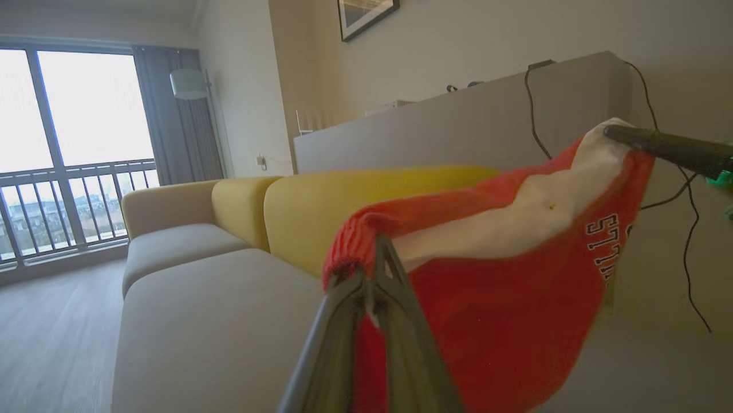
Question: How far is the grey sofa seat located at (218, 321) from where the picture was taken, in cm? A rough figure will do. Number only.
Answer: 73

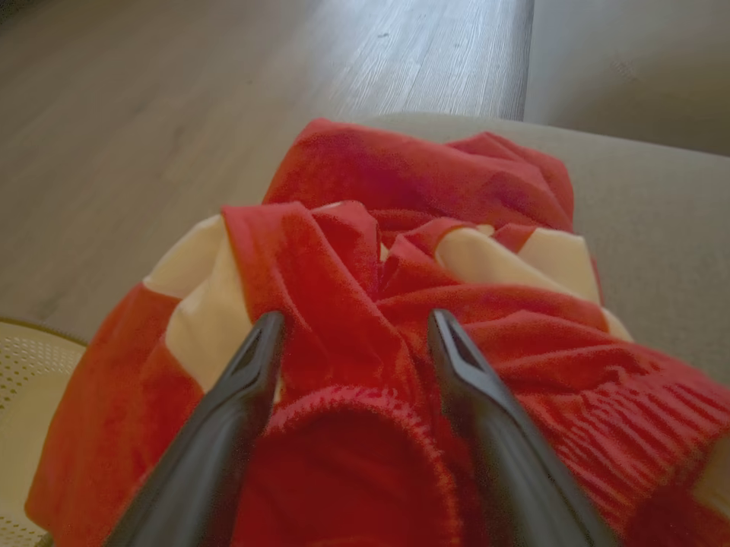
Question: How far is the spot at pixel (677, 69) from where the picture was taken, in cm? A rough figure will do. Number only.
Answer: 39

